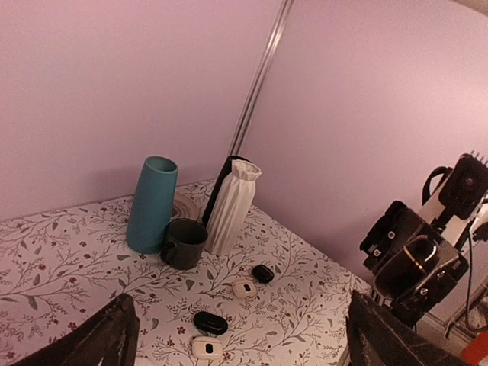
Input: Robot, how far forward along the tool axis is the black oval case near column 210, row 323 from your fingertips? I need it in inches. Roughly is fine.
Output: 8in.
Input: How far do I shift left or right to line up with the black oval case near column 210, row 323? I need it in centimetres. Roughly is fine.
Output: Left by 6cm.
